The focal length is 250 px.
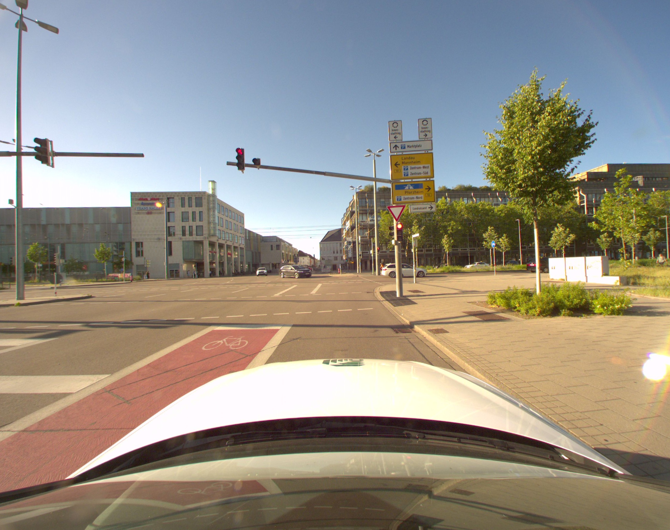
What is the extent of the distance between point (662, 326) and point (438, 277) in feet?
65.6

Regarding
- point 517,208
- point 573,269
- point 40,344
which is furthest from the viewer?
point 573,269

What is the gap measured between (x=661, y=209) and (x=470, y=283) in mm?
81299

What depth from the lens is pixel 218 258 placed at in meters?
67.3

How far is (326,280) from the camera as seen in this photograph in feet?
79.3

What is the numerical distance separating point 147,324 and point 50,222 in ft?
271

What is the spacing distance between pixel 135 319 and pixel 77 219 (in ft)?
254

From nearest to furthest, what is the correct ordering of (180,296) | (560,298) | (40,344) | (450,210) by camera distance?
(40,344) < (560,298) < (180,296) < (450,210)

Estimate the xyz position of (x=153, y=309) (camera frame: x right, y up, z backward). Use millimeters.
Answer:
(-6724, -1651, -9053)

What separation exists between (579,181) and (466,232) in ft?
199

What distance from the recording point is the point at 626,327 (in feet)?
15.7

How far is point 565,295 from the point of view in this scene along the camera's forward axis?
21.2ft

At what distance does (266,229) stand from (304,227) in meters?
5.03

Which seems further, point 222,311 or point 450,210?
point 450,210

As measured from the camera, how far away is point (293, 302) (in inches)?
403

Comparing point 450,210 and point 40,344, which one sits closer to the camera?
point 40,344

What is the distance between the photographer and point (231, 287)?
19.3 metres

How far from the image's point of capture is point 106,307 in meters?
9.78

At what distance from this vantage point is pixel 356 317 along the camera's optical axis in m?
7.29

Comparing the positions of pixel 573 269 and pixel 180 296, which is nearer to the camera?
pixel 180 296

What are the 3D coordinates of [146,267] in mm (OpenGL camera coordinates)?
(-46490, -1083, -60343)

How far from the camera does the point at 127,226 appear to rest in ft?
198

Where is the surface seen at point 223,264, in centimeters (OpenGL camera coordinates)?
(-3314, -18, -7163)
